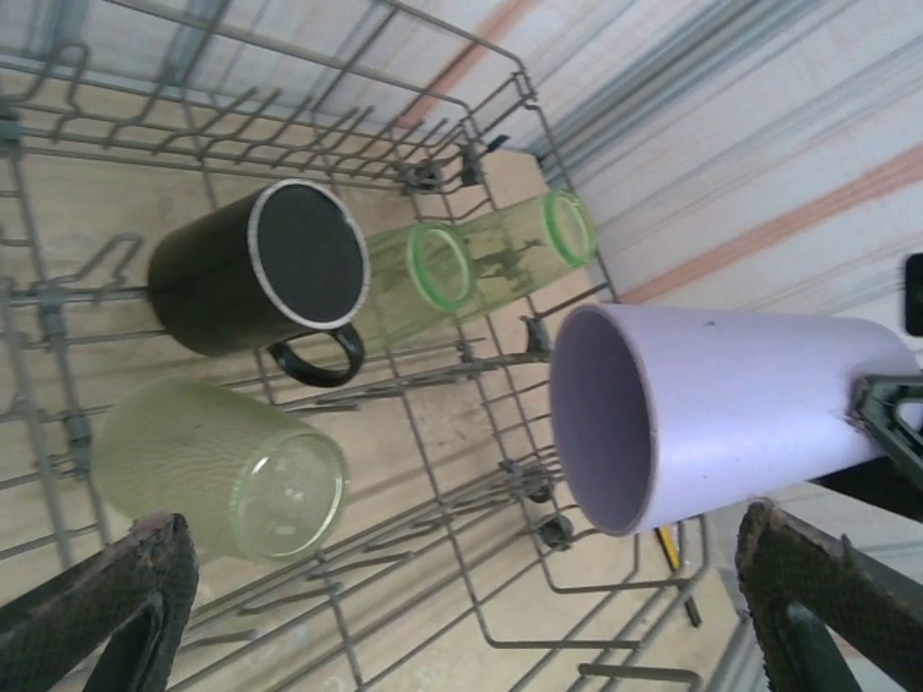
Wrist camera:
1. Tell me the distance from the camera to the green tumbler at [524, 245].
about 0.410 meters
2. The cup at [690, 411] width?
about 0.071 meters
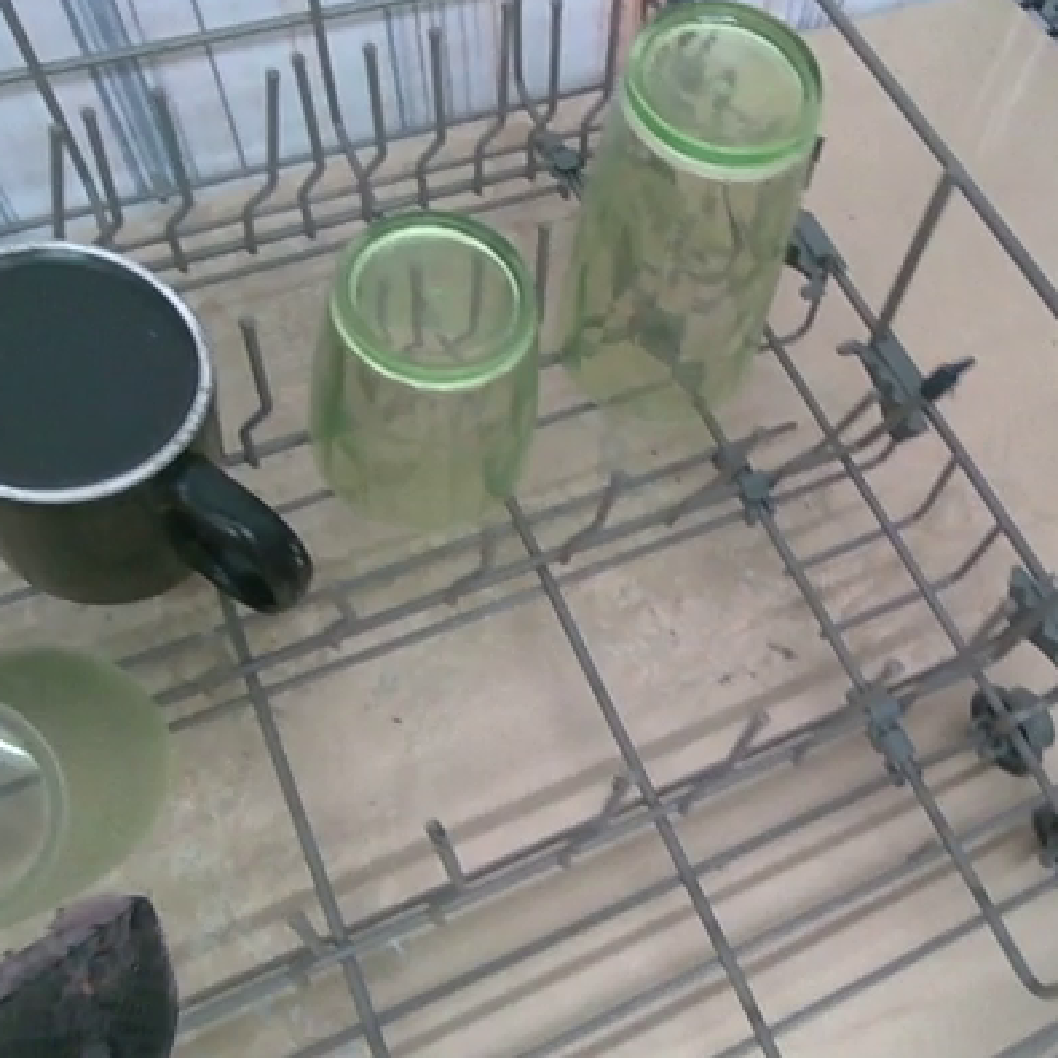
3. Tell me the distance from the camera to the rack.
about 0.391 meters
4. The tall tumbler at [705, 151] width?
about 0.068 meters
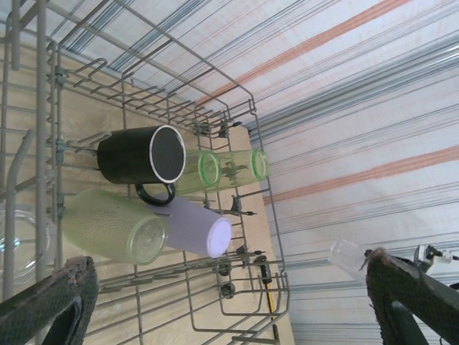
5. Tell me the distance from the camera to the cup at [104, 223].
about 0.310 meters
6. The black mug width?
about 0.120 meters
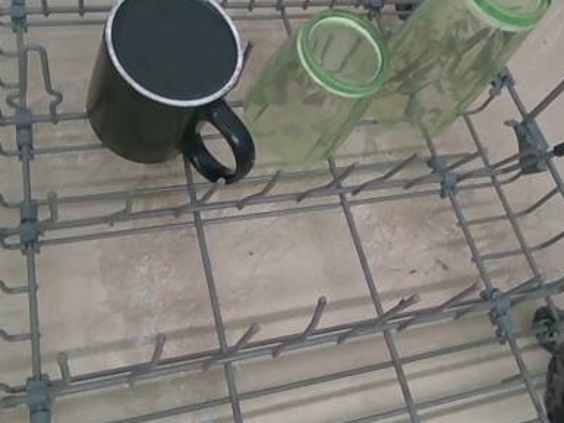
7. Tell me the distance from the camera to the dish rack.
about 0.382 meters
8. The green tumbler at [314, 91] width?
about 0.072 meters
